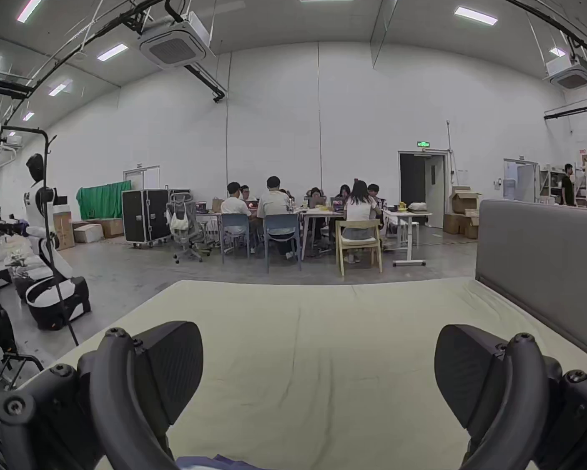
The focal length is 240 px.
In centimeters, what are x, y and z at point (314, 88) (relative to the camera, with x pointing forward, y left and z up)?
(556.7, -47.6, 394.5)

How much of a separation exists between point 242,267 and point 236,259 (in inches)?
19.15

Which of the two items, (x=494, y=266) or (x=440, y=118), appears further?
(x=440, y=118)

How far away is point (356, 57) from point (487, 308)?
6.960 meters

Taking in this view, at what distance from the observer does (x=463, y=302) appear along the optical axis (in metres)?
0.971

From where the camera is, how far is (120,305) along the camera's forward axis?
210.2 cm

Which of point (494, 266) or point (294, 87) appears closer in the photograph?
point (494, 266)

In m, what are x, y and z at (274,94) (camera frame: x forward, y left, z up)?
(5.730, 0.602, 3.794)

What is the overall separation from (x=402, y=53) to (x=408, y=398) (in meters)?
7.749

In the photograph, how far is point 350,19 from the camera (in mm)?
4144

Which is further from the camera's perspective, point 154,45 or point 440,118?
point 440,118

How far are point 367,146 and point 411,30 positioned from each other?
11.789ft

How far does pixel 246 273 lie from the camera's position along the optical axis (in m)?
3.257

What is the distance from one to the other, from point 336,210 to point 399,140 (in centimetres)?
355.9

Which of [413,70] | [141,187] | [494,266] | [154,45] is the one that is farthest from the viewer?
[141,187]

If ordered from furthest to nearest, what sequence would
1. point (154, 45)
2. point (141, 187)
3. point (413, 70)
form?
1. point (141, 187)
2. point (413, 70)
3. point (154, 45)

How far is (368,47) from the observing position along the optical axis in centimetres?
511.6

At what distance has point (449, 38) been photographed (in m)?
4.000

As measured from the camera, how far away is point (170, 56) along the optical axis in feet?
8.839

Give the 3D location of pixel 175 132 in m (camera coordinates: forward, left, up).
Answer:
(6.251, 3.658, 2.994)

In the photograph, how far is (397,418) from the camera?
456 mm

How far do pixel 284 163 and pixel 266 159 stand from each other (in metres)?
0.498

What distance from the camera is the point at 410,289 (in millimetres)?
1241
